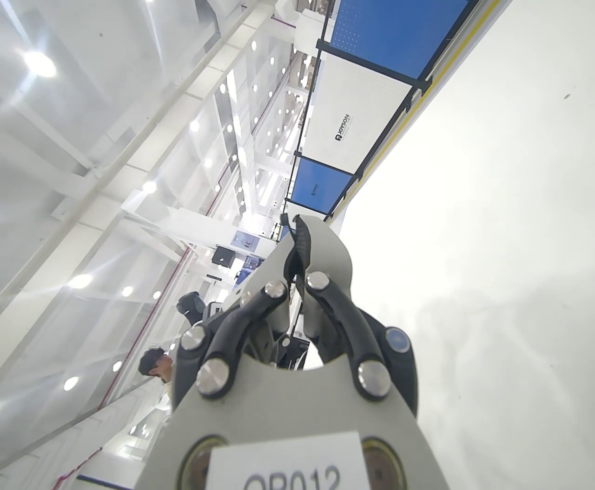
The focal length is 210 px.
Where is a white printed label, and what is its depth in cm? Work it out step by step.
Pixel: (329, 461)
Opposite edges: (210, 460), (364, 460)
Apparent size = 364 − 210 = 154 px
Actual size ≈ 3.4 cm
Distance = focal length × actual size / apparent size = 210 × 3.4 / 154 = 4.6 cm
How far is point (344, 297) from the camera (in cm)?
8.3
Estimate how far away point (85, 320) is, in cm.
350.4
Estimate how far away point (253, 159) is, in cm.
618.0
